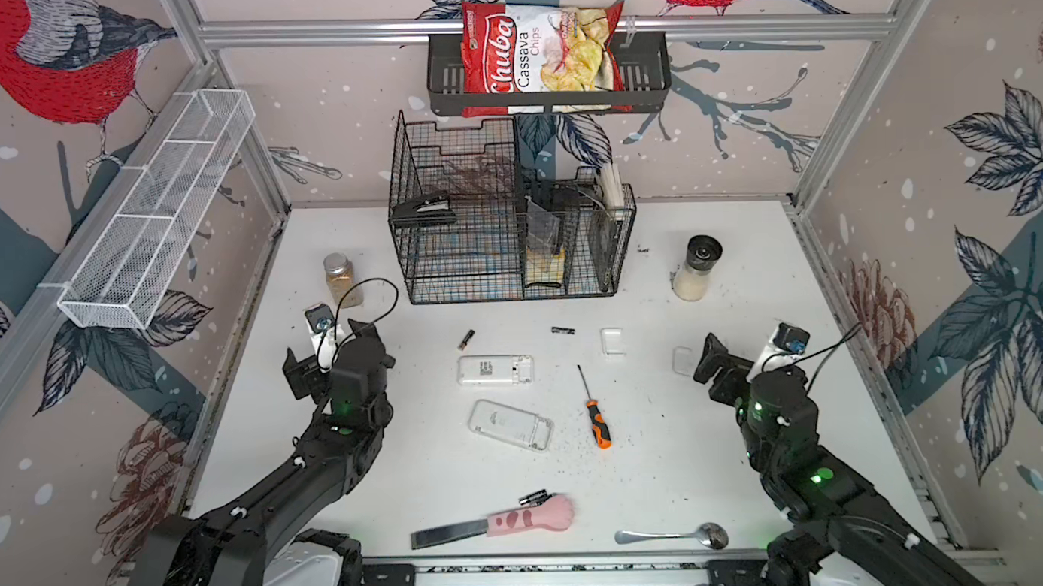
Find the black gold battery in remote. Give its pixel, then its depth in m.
(537, 498), 0.822 m
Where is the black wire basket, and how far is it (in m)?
(462, 222), 0.887 m
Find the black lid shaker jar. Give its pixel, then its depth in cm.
(702, 252), 99.2 cm
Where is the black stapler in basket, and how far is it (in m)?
(425, 211), 0.911 m
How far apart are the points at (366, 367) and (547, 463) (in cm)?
37.1
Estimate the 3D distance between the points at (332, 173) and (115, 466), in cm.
67.1
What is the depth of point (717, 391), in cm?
74.9
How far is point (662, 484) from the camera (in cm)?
85.6
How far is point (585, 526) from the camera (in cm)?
80.4
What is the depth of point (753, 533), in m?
0.81
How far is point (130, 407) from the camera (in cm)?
80.9
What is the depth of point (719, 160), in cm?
120.9
